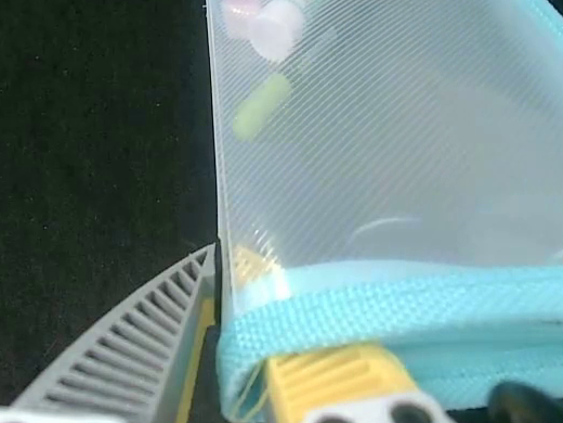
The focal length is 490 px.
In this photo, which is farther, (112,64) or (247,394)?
(112,64)

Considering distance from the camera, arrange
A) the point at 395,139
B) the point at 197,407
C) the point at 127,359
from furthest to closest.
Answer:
the point at 197,407, the point at 395,139, the point at 127,359

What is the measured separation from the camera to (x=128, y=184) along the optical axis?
0.247 meters

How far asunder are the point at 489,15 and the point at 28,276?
0.256 meters

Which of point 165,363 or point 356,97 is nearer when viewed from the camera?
point 165,363

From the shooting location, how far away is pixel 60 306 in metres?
0.254

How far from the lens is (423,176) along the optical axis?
0.193 metres

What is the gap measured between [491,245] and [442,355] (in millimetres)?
83

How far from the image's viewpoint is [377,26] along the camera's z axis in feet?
0.728

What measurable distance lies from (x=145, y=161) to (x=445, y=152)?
14.2 cm

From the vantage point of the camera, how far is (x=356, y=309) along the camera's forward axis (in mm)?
96

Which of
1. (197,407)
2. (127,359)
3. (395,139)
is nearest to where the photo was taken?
(127,359)

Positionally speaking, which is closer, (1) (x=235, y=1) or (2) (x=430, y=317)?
(2) (x=430, y=317)

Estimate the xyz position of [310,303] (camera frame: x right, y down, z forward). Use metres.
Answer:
(0.006, 0.018, 0.097)

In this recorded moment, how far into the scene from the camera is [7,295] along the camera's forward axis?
25.3 cm

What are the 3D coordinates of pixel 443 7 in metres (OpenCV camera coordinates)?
(0.074, -0.093, 0.223)

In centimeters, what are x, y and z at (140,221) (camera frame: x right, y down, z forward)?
(-7.2, 0.5, 24.9)

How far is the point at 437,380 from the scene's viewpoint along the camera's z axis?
0.120 m

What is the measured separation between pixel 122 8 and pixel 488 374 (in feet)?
0.722

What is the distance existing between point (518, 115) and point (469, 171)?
36 mm

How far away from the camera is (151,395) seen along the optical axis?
0.084 m

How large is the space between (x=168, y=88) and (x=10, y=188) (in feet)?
0.310

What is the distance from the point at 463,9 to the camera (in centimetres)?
22.3
